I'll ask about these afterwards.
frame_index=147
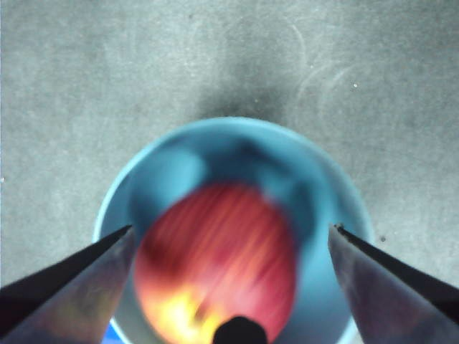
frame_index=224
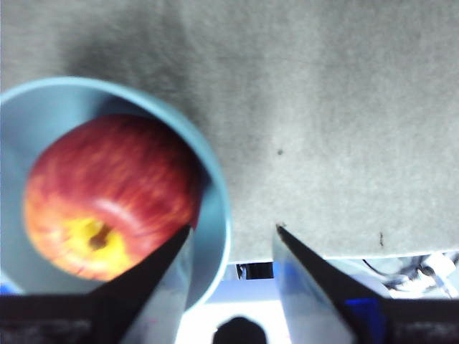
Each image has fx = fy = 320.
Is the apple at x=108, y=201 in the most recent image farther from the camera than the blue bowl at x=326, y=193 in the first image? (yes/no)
no
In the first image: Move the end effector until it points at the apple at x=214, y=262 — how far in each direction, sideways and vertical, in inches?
left 0.3 in, then down 0.4 in
